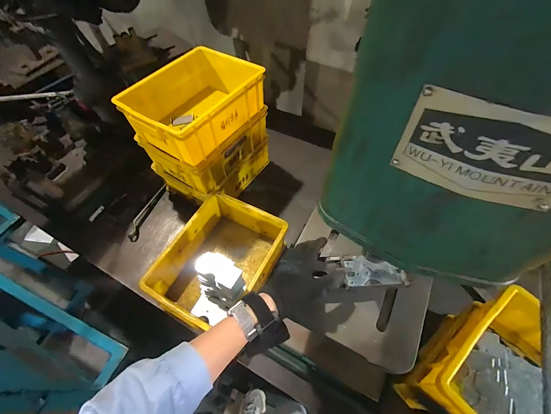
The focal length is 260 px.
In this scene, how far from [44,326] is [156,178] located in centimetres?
83.2

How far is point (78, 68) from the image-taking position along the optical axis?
2.819ft

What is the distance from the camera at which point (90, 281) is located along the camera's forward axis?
1386mm

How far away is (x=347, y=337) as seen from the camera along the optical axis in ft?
1.399

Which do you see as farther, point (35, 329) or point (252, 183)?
point (35, 329)

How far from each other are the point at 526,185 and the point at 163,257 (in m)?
0.717

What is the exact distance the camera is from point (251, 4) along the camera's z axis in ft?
3.785

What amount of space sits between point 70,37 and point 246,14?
0.728 m

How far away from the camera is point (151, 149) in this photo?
2.495ft

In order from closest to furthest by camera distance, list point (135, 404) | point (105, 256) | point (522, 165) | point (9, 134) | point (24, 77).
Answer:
1. point (522, 165)
2. point (135, 404)
3. point (105, 256)
4. point (9, 134)
5. point (24, 77)

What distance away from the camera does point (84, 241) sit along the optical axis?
0.926 metres

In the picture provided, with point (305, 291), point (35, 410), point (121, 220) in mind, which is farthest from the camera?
point (121, 220)

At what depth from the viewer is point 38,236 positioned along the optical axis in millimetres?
1604

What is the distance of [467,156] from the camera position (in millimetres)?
129

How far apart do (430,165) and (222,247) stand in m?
0.770

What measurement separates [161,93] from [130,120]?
138mm

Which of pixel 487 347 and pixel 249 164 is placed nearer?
pixel 487 347

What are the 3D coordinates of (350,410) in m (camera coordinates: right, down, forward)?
(0.172, 0.468, 0.604)

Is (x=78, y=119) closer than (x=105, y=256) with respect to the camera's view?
No

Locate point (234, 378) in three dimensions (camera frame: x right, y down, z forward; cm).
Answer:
(-19.7, 81.3, 125.0)

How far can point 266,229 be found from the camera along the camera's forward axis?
0.831m

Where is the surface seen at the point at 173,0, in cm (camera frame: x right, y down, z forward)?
(-49.4, -99.4, 126.9)

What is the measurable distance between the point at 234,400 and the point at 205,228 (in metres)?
0.830
